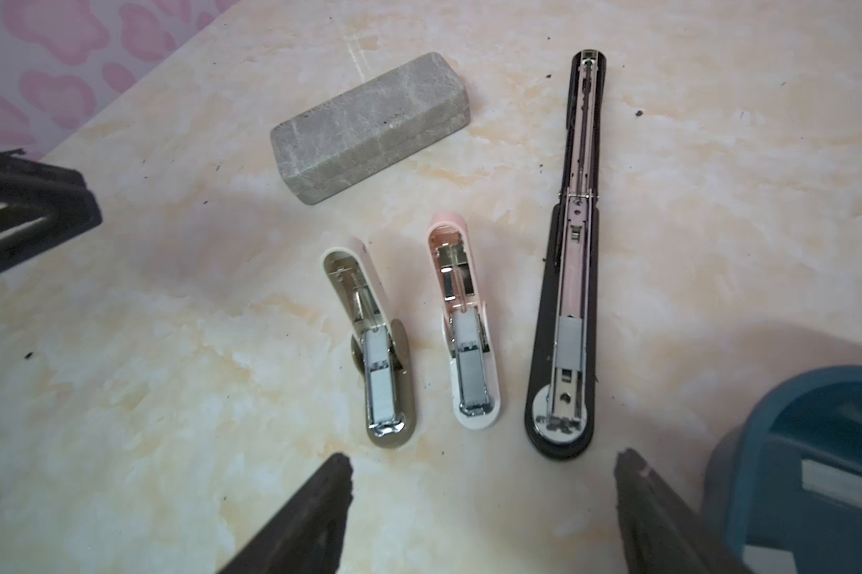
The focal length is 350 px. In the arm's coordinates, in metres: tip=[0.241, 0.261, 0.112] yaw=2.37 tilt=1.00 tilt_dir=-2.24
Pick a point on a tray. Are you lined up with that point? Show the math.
Tray: pixel (851, 385)
Spot straight below the gripper: (509, 478)
Offset right in the picture ≈ 0.130 m
Offset up in the picture ≈ 0.025 m
Picture right, in the arm's axes = (cos(yaw), sin(yaw)) = (cos(2.37), sin(2.37)) = (-0.717, 0.697)
Picture up, in the arm's axes = (-sin(yaw), cos(yaw)) = (-0.697, -0.717)
Move = offset right × picture right + offset up × picture up = 0.130 × (-0.717, 0.697) + 0.025 × (-0.697, -0.717) = (-0.111, 0.073) m
Goal = tip + move = (0.241, 0.261) + (-0.111, 0.073) = (0.130, 0.334) m
Distance to move = √((-0.111)² + 0.073²) = 0.133 m
Lined up (within 0.02 m)? 0.133 ≥ 0.02, so no
